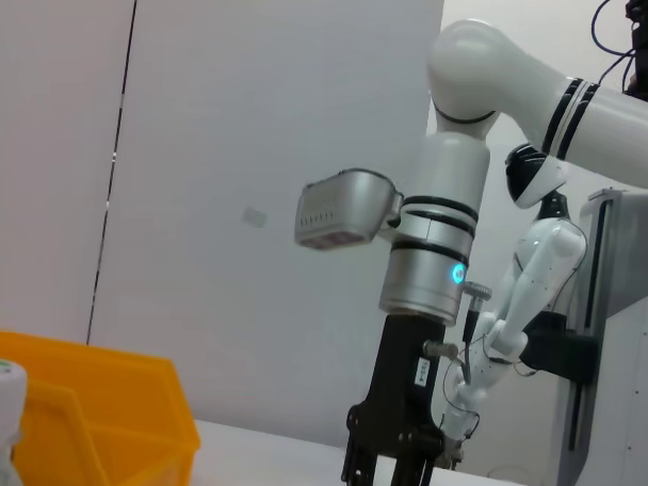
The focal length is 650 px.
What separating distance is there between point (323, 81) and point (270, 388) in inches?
15.50

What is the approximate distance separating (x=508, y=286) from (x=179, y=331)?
1.416 m

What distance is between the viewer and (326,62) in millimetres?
826

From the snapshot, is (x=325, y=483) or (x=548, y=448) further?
(x=548, y=448)

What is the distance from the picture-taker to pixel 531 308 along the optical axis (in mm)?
1838

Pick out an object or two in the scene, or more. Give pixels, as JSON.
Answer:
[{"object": "yellow bin", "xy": [90, 419]}]

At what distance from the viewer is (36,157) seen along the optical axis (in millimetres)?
697

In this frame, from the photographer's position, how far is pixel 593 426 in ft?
6.068

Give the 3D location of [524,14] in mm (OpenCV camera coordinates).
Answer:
(699, -797, 2301)

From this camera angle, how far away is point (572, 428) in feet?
6.310

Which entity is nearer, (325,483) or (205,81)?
(325,483)

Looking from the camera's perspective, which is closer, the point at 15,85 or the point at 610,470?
the point at 15,85

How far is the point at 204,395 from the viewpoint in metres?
0.822

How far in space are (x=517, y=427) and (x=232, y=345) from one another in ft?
5.674

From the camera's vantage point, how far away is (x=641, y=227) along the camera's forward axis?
1.839 m

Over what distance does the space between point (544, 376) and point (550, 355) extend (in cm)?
38.0

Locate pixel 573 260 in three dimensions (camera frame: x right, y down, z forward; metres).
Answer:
(0.690, 0.049, 1.816)

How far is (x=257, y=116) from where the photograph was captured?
0.833 meters
